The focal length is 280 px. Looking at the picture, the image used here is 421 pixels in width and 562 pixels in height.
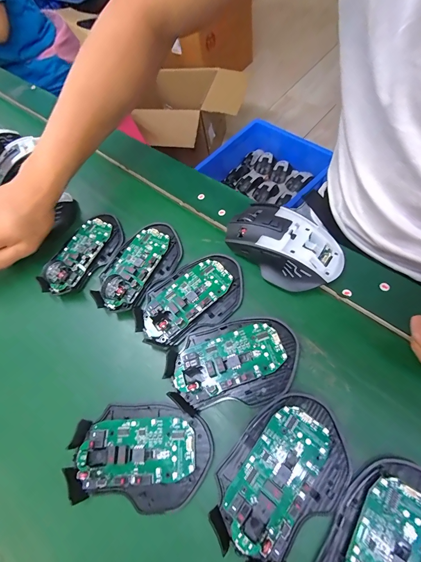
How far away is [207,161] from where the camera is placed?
1043 mm

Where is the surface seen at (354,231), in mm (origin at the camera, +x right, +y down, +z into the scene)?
(195, -67, 378)

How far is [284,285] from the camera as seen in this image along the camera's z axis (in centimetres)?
27.2

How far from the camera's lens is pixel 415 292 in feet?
0.832

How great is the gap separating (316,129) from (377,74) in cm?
141.2

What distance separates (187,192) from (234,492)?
310 mm

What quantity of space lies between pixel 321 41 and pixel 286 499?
2017mm

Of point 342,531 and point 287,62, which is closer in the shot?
point 342,531

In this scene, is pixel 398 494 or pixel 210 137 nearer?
pixel 398 494

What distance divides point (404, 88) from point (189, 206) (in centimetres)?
22.7

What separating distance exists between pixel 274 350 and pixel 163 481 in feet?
0.441

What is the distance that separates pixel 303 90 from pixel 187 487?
6.070 ft

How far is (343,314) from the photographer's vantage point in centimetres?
26.7

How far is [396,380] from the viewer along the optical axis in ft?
0.771

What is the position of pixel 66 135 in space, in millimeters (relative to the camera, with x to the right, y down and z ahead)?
(-157, -158, 304)

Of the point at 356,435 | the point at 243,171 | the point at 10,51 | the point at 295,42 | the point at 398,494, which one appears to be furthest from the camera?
the point at 295,42

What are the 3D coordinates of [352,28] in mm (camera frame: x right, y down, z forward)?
(112, -198, 219)

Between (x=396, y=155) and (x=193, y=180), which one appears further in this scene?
(x=193, y=180)

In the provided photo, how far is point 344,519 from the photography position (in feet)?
0.624

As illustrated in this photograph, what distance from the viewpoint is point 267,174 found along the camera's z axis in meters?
1.093

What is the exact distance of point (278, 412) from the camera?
223mm

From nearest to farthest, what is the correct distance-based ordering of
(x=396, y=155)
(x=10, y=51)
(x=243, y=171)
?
(x=396, y=155) → (x=10, y=51) → (x=243, y=171)

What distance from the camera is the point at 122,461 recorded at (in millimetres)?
221
